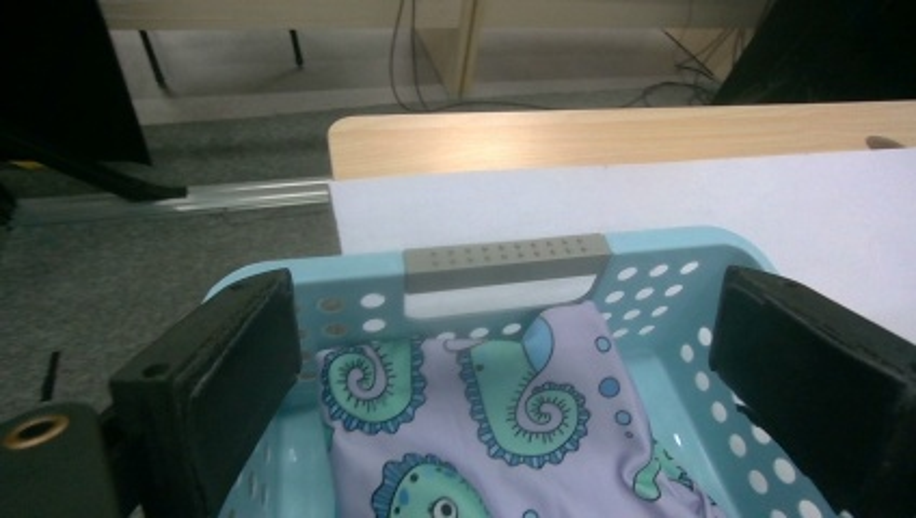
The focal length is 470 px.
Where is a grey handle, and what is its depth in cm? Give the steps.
Pixel: (446, 268)
Edge pixels: (407, 271), (610, 255)
Size in pixels = sqrt((610 - 407)^2 + (271 - 255)^2) = 204 px
True size ≈ 7.8 cm
Depth = focal length * true size / size in pixels = 470 * 7.8 / 204 = 18.0 cm
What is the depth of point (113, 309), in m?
0.927
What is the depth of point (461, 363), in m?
0.183
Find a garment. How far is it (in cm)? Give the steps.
Pixel: (485, 426)
Edge pixels: (322, 410), (642, 410)
Size in pixels = 642 - 322 = 320 px
True size ≈ 12.2 cm
Depth = focal length * true size / size in pixels = 470 * 12.2 / 320 = 17.9 cm
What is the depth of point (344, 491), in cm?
16.0
